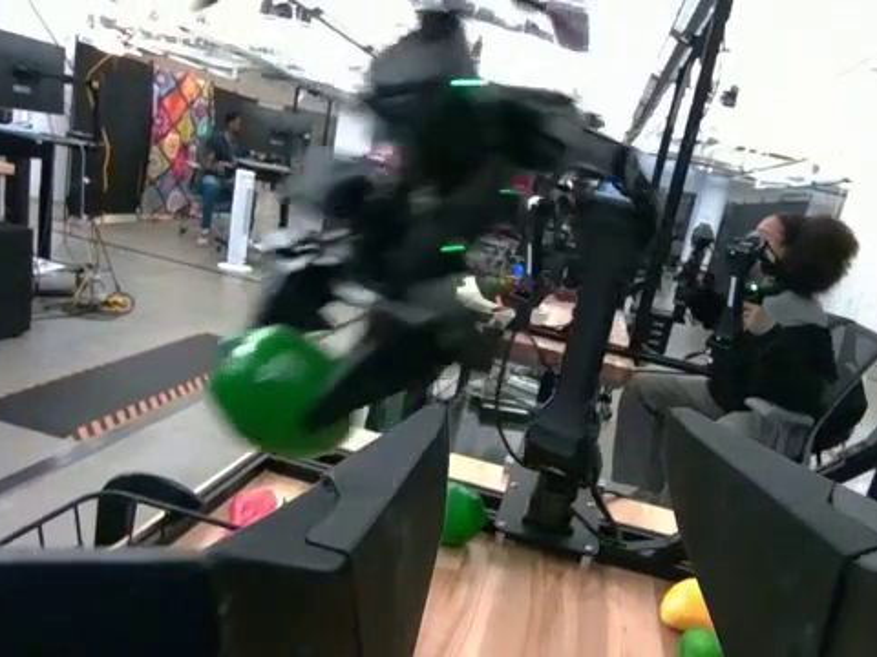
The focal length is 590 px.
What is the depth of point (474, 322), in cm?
37.2
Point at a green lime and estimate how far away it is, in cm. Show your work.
Pixel: (463, 500)
Edges: (462, 542), (468, 488)
Apparent span = √((468 − 462)² + (542 − 488)²) = 54 px
Actual span ≈ 6.1 cm
Depth = focal length × actual span ÷ apparent span = 590 × 6.1 ÷ 54 = 66.6 cm
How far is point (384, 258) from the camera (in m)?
0.379
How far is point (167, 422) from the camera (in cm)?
265.0
